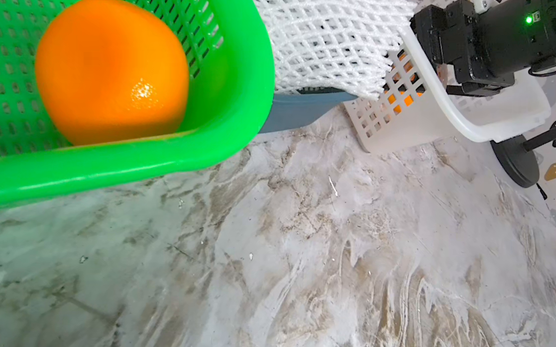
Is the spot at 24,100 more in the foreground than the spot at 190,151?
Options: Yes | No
No
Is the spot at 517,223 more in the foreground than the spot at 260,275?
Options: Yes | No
No
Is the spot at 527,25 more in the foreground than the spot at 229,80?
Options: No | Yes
No
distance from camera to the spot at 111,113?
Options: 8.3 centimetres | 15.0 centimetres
15.0 centimetres
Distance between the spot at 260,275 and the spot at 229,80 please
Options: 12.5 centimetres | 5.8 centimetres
12.5 centimetres
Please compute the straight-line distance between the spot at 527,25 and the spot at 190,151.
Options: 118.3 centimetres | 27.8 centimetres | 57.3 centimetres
27.8 centimetres
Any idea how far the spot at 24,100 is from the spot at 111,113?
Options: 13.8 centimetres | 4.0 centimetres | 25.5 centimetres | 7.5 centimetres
7.5 centimetres
